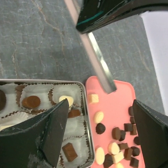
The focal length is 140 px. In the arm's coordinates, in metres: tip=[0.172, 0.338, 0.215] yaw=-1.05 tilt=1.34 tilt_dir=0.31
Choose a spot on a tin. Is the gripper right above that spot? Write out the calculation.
Tin: at (36, 101)
Spot straight below the gripper: (38, 121)
Gap right in the picture ≈ -0.018 m
Gap up in the picture ≈ 0.036 m
Picture right, in the arm's axes = (cos(yaw), sin(yaw)) = (cos(-1.05), sin(-1.05)) = (0.498, -0.867)
Picture up, in the arm's axes = (-sin(yaw), cos(yaw)) = (0.867, 0.498)
Move = gap right × picture right + gap up × picture up = -0.018 × (0.498, -0.867) + 0.036 × (0.867, 0.498) = (0.022, 0.034) m
Goal = tip + move = (0.172, 0.338) + (0.022, 0.034) = (0.194, 0.372) m
Length of the move = √(0.022² + 0.034²) = 0.040 m
Lined up (within 0.02 m)? 0.040 ≥ 0.02, so no
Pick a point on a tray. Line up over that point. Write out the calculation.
Tray: at (113, 101)
Spot straight below the gripper: (38, 121)
Gap right in the picture ≈ 0.221 m
Gap up in the picture ≈ 0.082 m
Picture right, in the arm's axes = (cos(yaw), sin(yaw)) = (cos(-1.05), sin(-1.05)) = (0.498, -0.867)
Picture up, in the arm's axes = (-sin(yaw), cos(yaw)) = (0.867, 0.498)
Move = gap right × picture right + gap up × picture up = 0.221 × (0.498, -0.867) + 0.082 × (0.867, 0.498) = (0.181, -0.151) m
Goal = tip + move = (0.172, 0.338) + (0.181, -0.151) = (0.353, 0.187) m
Length of the move = √(0.181² + (-0.151)²) = 0.236 m
Lined up before moving (within 0.02 m)? 0.236 ≥ 0.02, so no
